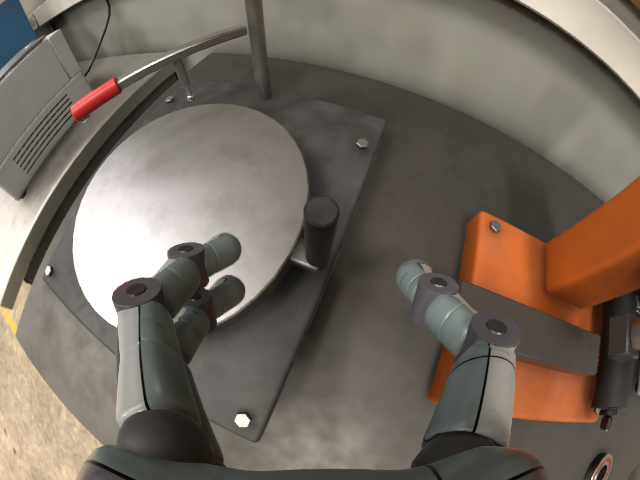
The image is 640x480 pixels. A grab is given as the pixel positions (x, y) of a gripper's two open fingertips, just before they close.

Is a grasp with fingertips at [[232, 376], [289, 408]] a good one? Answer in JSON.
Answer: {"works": false, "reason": "misses"}

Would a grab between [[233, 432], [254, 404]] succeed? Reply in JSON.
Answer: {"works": true}

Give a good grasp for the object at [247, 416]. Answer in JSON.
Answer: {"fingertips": [[228, 404], [260, 432]]}

